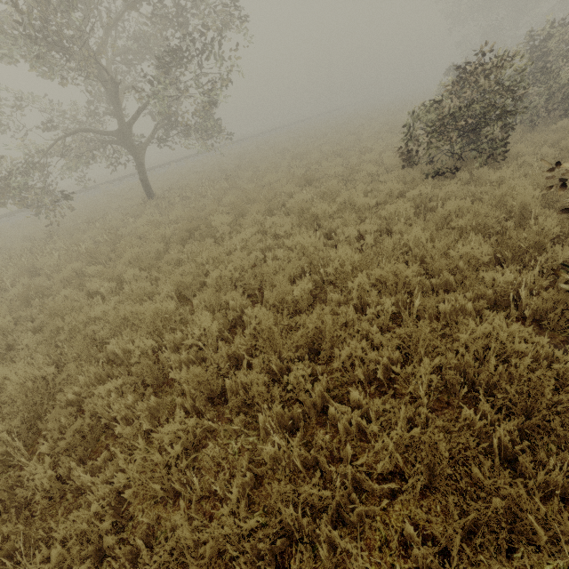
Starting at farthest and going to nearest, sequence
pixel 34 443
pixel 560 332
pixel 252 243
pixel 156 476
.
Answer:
1. pixel 252 243
2. pixel 34 443
3. pixel 560 332
4. pixel 156 476

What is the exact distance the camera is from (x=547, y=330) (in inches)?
137

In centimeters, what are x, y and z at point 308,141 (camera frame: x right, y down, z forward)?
(187, -1131, 2255)

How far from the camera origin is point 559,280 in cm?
389

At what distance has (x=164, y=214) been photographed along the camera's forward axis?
12289mm

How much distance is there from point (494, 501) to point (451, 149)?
947 cm

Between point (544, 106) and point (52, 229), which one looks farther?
point (52, 229)

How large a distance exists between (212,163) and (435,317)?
2328 centimetres

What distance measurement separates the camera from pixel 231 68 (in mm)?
11297

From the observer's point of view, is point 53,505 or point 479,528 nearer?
point 479,528

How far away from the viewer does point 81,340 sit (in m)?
4.73

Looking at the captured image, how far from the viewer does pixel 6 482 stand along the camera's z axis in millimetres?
3357

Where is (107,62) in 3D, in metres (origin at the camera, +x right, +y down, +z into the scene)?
(-7.97, -9.97, 12.79)

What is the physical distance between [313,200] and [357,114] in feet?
98.0

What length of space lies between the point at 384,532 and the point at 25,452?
4.17 m

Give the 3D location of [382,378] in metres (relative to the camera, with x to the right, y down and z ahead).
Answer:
(1.10, 1.05, 3.18)

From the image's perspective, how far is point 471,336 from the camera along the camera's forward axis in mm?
3068

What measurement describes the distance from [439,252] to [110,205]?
17.7m

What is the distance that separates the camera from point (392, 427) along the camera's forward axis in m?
2.68

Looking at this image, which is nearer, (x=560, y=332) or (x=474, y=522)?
(x=474, y=522)

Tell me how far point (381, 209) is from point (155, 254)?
646 centimetres

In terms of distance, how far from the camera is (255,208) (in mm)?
8633

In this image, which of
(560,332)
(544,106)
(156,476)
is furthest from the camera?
(544,106)
